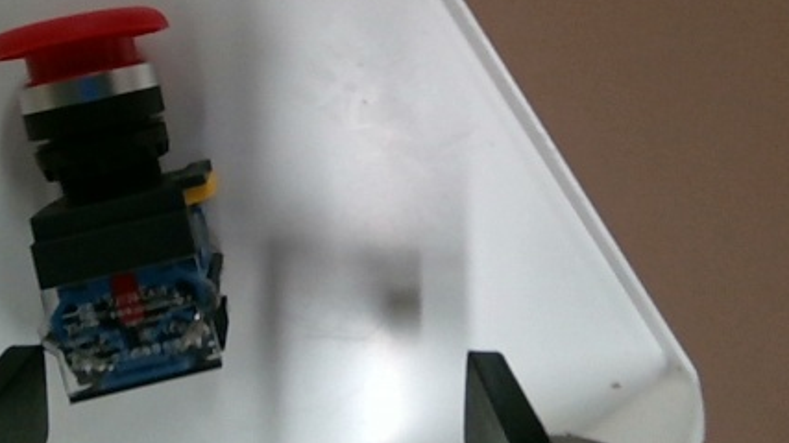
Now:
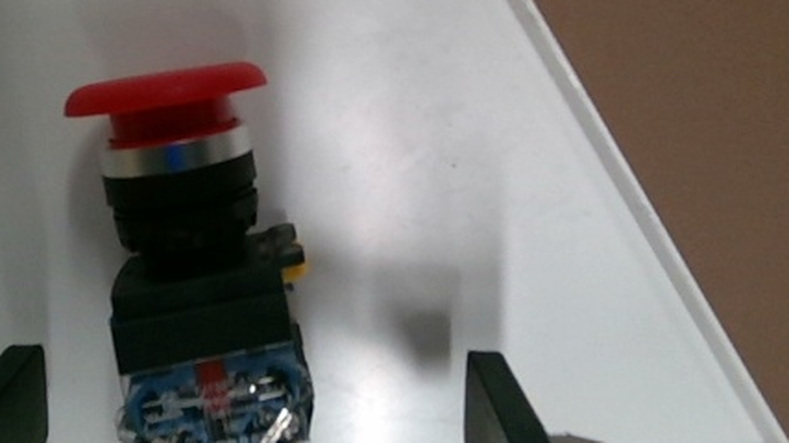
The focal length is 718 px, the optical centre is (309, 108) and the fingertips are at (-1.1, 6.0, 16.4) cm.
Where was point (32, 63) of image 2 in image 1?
out of view
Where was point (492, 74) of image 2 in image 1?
[398, 18]
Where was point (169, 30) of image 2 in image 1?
out of view
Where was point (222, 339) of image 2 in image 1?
[132, 254]
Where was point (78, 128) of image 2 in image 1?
[5, 78]
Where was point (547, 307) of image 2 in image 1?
[456, 230]
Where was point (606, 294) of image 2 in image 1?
[511, 218]
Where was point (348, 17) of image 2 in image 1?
out of view
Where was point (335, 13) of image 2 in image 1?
out of view
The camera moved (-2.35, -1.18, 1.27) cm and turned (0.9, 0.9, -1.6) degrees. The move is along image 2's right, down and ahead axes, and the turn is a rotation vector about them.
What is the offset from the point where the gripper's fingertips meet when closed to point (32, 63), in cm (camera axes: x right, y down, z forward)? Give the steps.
Same point in image 1: out of view, so can't triangulate
Depth ~ 15.9 cm
Right of the camera = (x - centre x) * depth / focal length = (32 - 309) * 15.9 / 718 = -6.1 cm
Down from the camera = (y - centre y) * depth / focal length = (63 - 108) * 15.9 / 718 = -1.0 cm
From the fingertips = (right, down, depth) - fingertips = (-6.1, -1.0, 15.9) - (-1.1, 6.0, 16.4) = (-5.0, -7.0, -0.5) cm
If I closed now, would that point be between the fingertips? no
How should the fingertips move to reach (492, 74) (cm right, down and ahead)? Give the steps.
Same point in image 1: (398, 18)
Lens distortion: small
Without the rotation = (398, 18) rotated by (-0.9, -0.9, 1.6) degrees = (389, 32)
Disparity in x = 389 - 492 = -103 px
Pixels from centre = 389 - 309 = 80 px
Depth = (focal length * move right - pixels from centre * move ahead) / disparity = (718 * (-2.35) - 80 * 1.27) / (-103) = (-1687.3 - 101.6) / (-103) = -1788.9 / (-103) = 17.4 cm
Right of the camera = (x - centre x) * depth / focal length = (492 - 309) * 17.4 / 718 = 4.4 cm
Down from the camera = (y - centre y) * depth / focal length = (74 - 108) * 17.4 / 718 = -0.8 cm
From the fingertips = (right, down, depth) - fingertips = (4.4, -0.8, 17.4) - (-1.1, 6.0, 16.4) = (5.5, -6.8, 1.0) cm
If I closed now, would that point be between the fingertips? no
